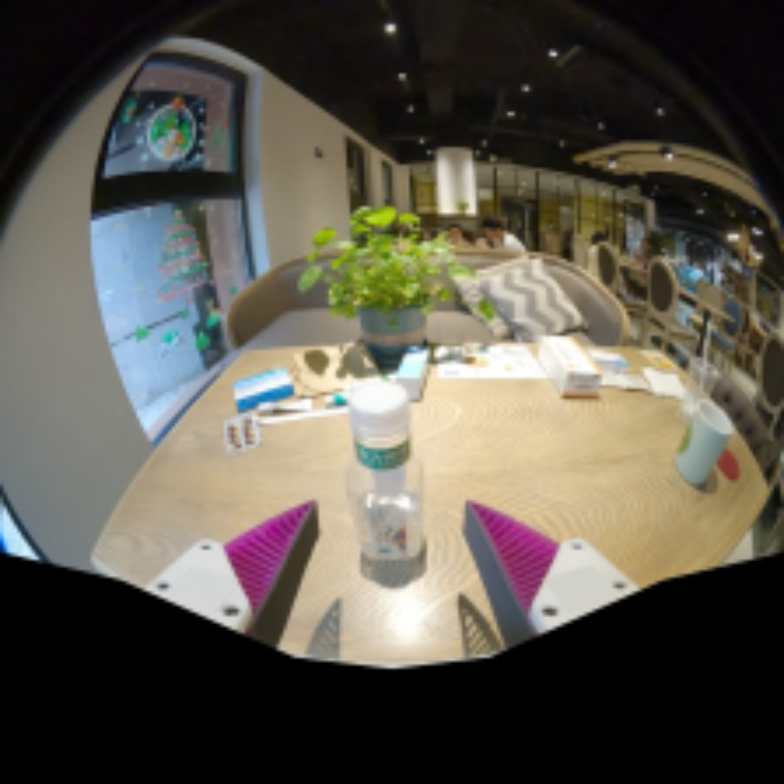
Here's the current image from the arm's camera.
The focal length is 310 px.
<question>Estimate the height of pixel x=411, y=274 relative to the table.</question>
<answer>Approx. 17.5 centimeters.</answer>
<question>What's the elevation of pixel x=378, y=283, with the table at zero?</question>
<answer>Approx. 16.1 centimeters.</answer>
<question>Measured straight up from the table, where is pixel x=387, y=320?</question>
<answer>Approx. 9.4 centimeters.</answer>
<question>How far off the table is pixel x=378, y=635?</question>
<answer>Approx. 0.0 centimeters.</answer>
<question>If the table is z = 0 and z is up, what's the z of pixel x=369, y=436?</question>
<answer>Approx. 14.0 centimeters.</answer>
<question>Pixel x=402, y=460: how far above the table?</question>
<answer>Approx. 11.7 centimeters.</answer>
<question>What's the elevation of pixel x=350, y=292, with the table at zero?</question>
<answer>Approx. 14.5 centimeters.</answer>
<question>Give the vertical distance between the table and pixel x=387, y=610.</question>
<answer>Approx. 0.0 centimeters.</answer>
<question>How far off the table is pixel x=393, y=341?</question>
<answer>Approx. 5.3 centimeters.</answer>
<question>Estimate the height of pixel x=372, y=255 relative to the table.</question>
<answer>Approx. 20.6 centimeters.</answer>
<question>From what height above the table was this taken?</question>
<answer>Approx. 26.2 centimeters.</answer>
